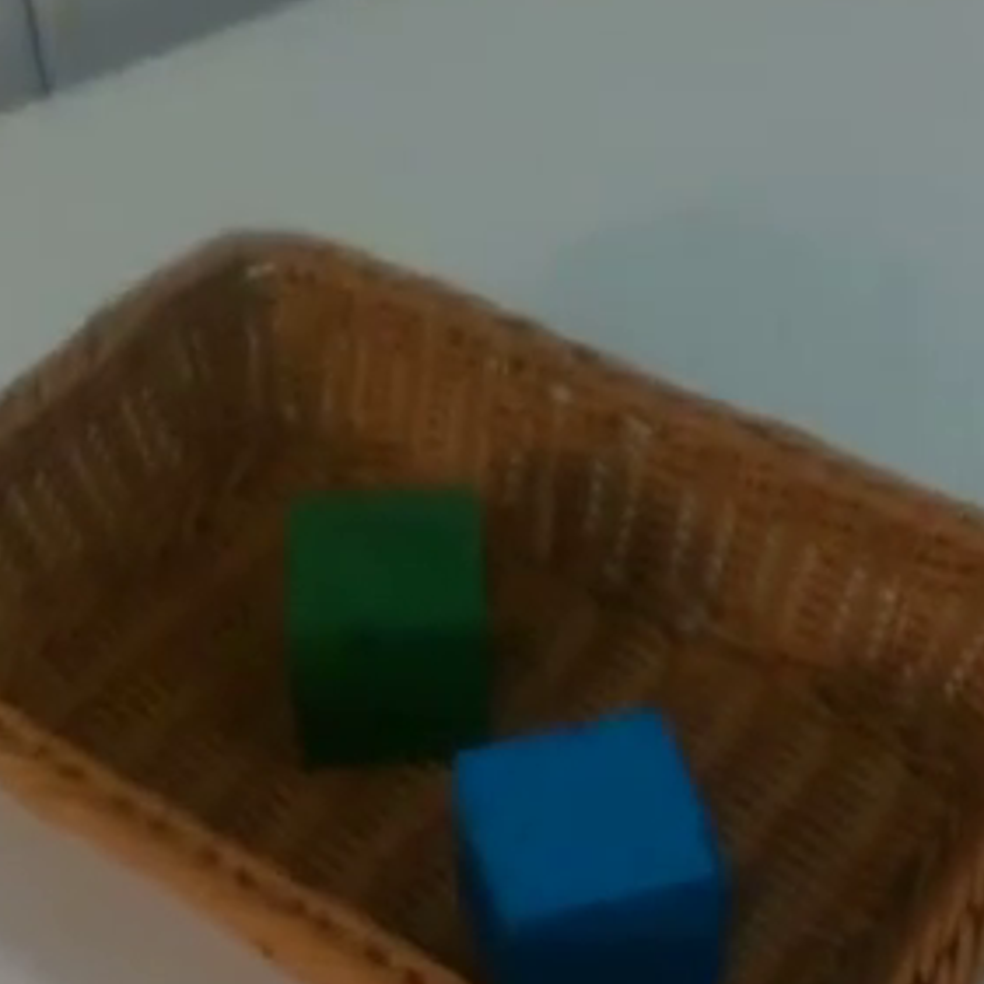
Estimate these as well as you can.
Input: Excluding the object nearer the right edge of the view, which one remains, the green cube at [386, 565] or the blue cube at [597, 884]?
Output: the green cube
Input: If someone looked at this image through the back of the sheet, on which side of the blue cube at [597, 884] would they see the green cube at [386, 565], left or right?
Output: right
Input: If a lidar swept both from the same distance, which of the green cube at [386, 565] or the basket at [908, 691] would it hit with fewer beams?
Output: the green cube
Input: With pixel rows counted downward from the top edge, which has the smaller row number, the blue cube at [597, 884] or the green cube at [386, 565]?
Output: the green cube
